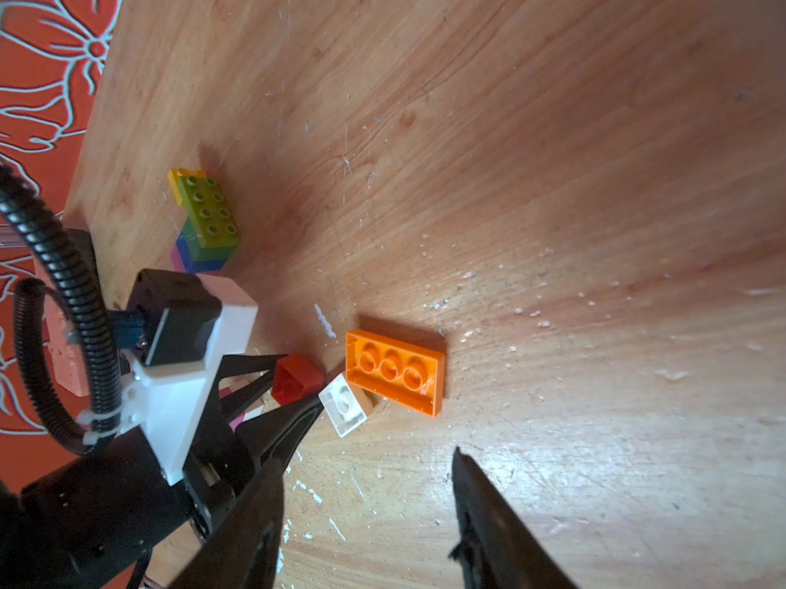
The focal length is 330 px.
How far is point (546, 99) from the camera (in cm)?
13.9
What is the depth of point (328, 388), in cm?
23.1
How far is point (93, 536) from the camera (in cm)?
16.1
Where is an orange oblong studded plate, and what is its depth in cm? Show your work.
Pixel: (396, 369)
Edge pixels: (386, 397), (402, 341)
Span in pixels = √((402 - 386)² + (397 - 341)²) = 58 px
Real span ≈ 3.6 cm
Depth = focal length × real span / span in pixels = 330 × 3.6 / 58 = 20.5 cm
